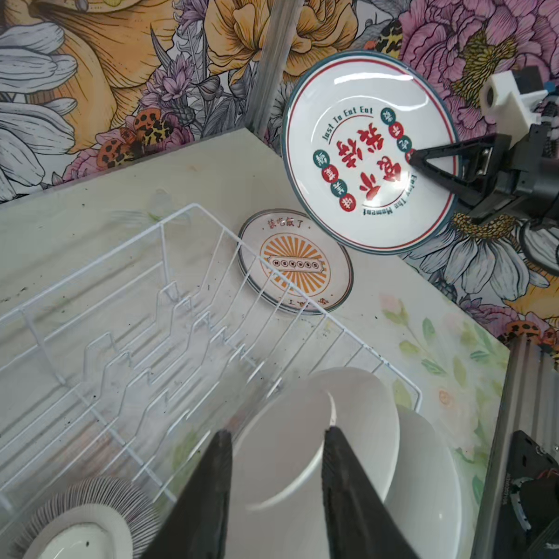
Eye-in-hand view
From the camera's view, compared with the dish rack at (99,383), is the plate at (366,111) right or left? right
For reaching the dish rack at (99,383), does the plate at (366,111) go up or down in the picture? down
